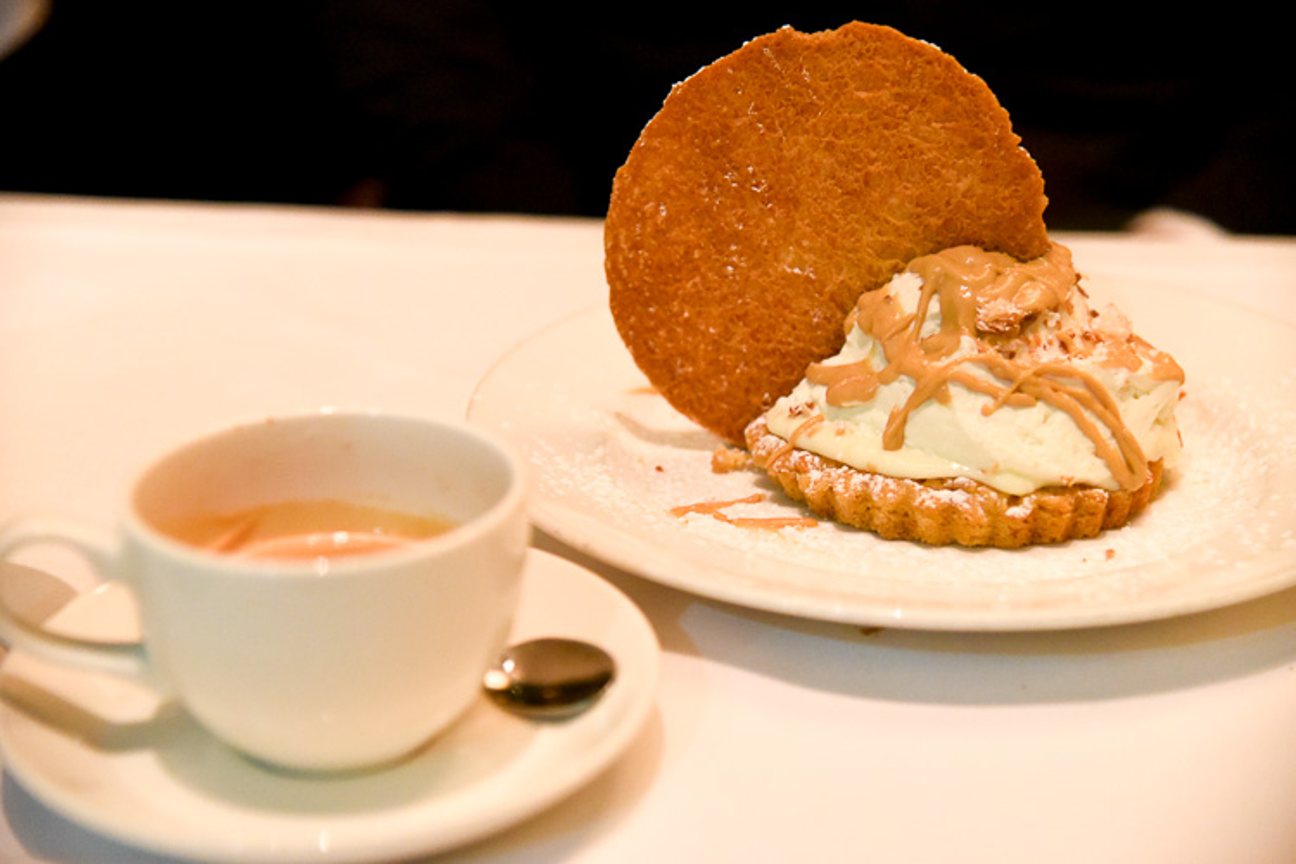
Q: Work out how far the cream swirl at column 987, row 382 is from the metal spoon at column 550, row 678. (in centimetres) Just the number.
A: 12.0
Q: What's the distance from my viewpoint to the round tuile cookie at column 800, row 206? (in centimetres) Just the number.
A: 39.5
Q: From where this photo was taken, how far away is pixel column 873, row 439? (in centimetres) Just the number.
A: 38.1
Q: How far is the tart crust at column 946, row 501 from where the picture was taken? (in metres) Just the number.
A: 0.366
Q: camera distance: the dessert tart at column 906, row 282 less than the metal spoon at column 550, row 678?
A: Nope.
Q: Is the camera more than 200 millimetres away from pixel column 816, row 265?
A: Yep.
